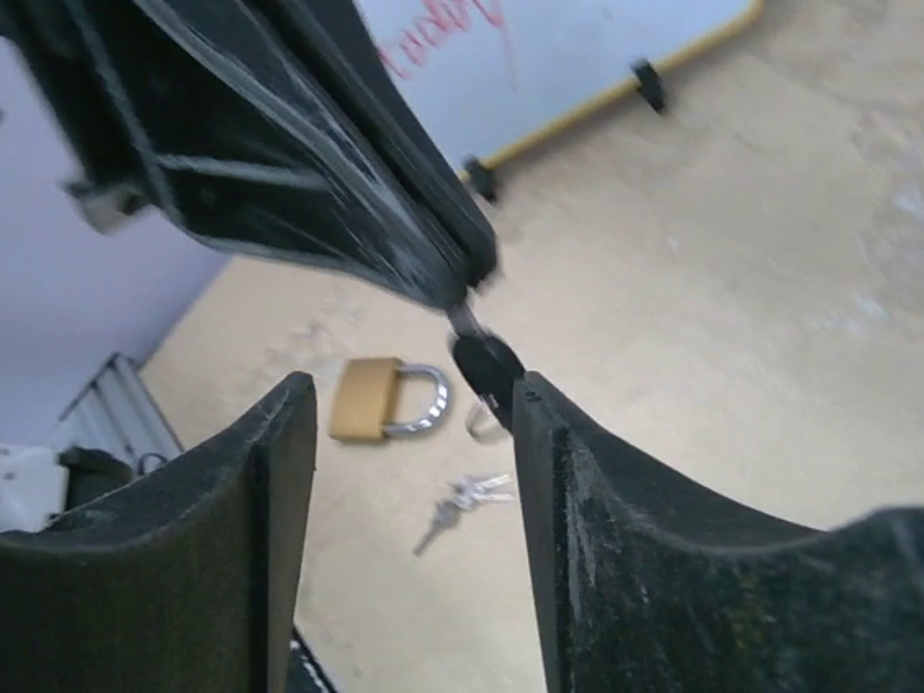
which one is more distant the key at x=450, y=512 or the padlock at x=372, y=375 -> The padlock.
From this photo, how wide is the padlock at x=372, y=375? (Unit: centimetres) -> 6.1cm.
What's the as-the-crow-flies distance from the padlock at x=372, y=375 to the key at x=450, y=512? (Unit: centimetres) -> 13.0cm.
